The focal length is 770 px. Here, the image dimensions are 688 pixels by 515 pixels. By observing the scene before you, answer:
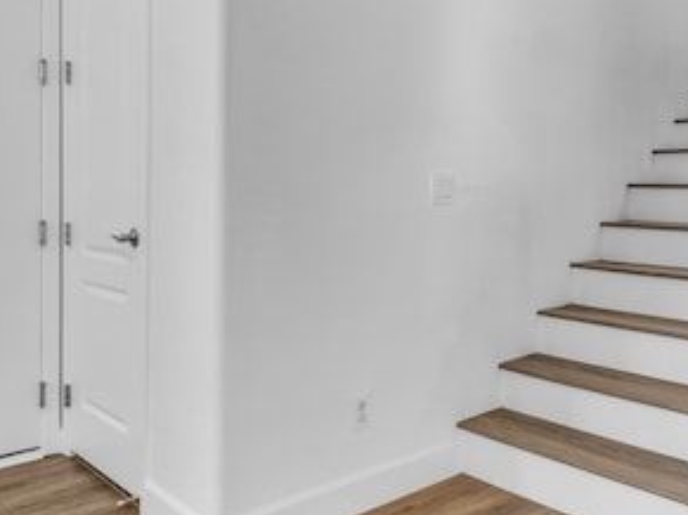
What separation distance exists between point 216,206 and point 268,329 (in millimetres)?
403

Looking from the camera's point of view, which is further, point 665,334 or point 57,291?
point 57,291

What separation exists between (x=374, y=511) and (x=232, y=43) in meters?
1.56

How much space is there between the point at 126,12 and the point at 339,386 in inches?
57.2

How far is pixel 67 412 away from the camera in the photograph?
10.7 ft

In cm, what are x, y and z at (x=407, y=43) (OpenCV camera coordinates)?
(22, -74, 262)

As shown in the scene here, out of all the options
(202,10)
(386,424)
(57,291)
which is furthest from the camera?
(57,291)

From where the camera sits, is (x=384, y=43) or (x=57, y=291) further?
(x=57, y=291)

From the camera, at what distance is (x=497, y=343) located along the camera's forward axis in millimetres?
3048

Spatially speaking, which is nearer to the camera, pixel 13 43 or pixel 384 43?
pixel 384 43

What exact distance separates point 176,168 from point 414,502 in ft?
4.46

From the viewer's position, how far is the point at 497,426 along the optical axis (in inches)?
113

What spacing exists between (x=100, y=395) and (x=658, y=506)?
1969 millimetres

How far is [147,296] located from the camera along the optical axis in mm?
2614

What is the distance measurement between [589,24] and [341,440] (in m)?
2.14

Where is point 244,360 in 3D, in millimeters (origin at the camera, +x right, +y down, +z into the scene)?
(-274, 291, 2322)

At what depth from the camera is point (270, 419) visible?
2395mm

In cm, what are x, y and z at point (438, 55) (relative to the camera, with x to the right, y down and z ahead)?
(34, -73, 271)

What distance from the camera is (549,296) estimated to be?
3.25 metres

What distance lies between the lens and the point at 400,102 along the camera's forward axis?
261 centimetres

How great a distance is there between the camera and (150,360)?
2620mm

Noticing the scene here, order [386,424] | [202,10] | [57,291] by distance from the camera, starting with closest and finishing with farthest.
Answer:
[202,10], [386,424], [57,291]

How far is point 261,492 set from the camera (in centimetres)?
240
